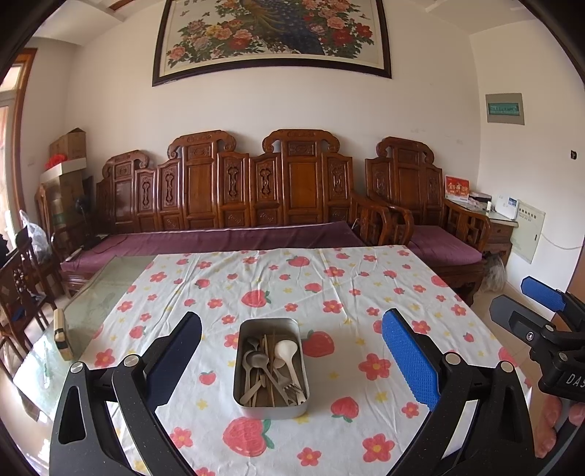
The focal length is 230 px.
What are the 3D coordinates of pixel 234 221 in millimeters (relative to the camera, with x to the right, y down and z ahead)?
(-388, -189, 1483)

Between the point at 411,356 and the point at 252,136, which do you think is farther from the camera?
the point at 252,136

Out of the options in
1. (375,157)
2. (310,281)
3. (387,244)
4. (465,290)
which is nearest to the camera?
(310,281)

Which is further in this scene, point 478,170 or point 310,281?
point 478,170

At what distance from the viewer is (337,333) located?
0.49m

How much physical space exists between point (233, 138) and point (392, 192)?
1.18m

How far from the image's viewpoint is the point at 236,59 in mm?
1122

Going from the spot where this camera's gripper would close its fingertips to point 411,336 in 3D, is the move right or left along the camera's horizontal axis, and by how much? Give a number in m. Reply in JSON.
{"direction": "right", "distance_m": 0.053}

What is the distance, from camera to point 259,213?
4.842ft

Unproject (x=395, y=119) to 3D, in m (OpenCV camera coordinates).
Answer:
(0.778, -0.970, 1.359)

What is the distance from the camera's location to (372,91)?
4.172 feet

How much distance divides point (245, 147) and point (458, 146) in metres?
1.79

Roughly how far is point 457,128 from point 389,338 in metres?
2.17

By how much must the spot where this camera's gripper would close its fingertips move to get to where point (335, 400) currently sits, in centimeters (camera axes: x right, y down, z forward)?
(7.8, 23.5, 20.1)

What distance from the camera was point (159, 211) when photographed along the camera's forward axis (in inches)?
56.05

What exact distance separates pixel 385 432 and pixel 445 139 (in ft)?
6.62

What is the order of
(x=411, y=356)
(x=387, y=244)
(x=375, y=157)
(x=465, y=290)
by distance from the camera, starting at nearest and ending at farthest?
1. (x=411, y=356)
2. (x=387, y=244)
3. (x=465, y=290)
4. (x=375, y=157)

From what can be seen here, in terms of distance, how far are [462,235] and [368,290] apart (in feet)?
3.85

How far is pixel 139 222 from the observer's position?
1.43 m

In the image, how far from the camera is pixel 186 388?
338mm

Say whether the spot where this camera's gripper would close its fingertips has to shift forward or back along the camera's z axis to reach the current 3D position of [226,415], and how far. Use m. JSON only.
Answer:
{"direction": "forward", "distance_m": 0.167}

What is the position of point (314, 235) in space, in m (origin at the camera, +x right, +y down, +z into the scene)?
(0.129, -0.080, 1.312)

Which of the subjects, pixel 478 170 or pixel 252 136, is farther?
pixel 478 170

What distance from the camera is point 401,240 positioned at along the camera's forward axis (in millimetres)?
1038

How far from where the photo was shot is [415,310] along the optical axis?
0.54 m

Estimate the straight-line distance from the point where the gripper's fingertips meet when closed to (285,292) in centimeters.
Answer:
51.6

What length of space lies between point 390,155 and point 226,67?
134.7 centimetres
